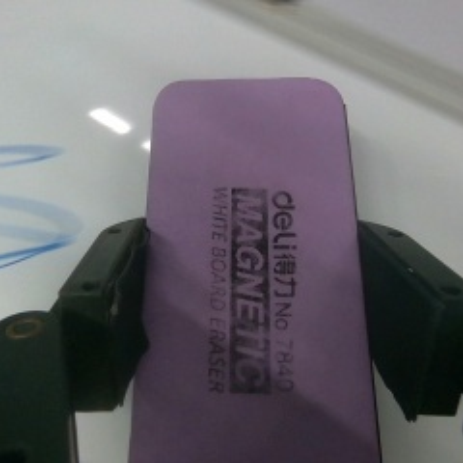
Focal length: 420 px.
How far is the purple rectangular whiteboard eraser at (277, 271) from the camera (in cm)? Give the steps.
Actual size ≈ 4.4 cm
Opposite edges: (147, 271), (359, 271)
Apparent size = 359 - 147 = 212 px
Distance = focal length · actual size / apparent size = 420 · 4.4 / 212 = 8.7 cm
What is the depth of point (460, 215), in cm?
12.7
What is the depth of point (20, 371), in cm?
5.7
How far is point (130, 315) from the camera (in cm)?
7.8
